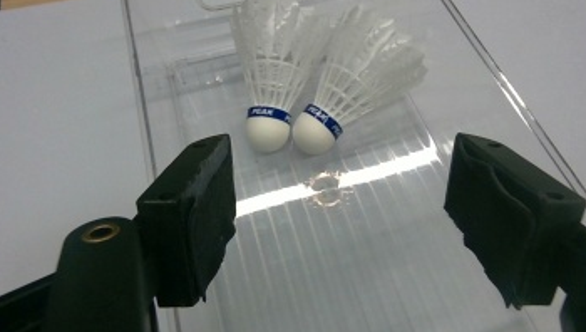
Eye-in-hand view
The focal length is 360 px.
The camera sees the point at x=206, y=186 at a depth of 8.6 centimetres.
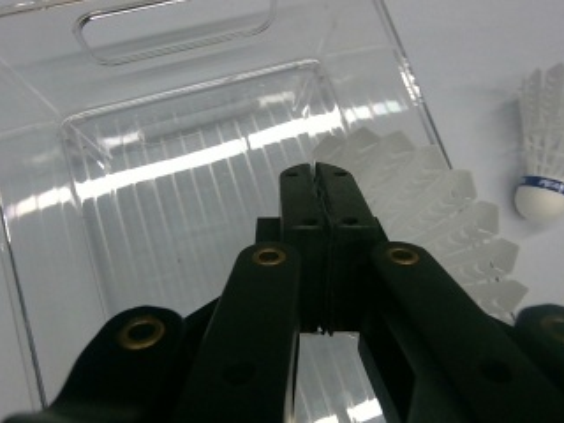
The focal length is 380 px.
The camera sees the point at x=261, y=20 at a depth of 23.5 centimetres.
